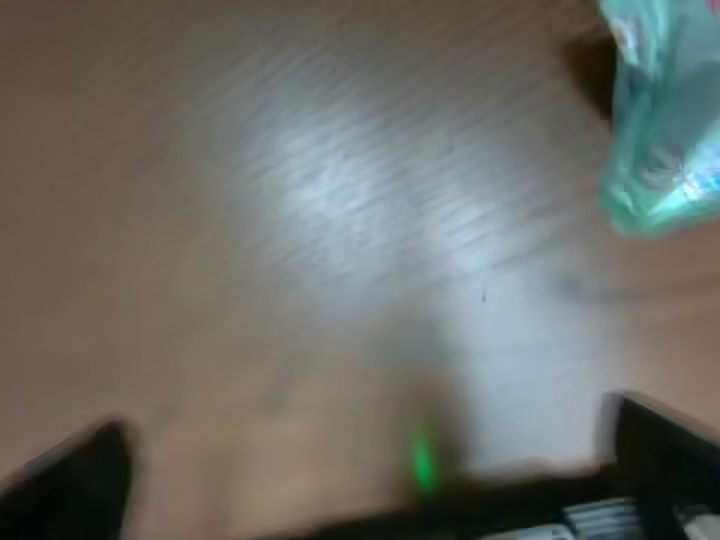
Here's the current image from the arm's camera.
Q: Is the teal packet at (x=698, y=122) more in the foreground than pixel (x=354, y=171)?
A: yes
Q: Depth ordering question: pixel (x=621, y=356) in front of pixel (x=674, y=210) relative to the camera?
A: no
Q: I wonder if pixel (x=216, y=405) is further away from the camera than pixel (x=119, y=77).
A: yes
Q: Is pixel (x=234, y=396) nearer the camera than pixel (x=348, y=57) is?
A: no
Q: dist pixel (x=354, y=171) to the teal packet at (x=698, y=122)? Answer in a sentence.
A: It's about 10.0 centimetres.
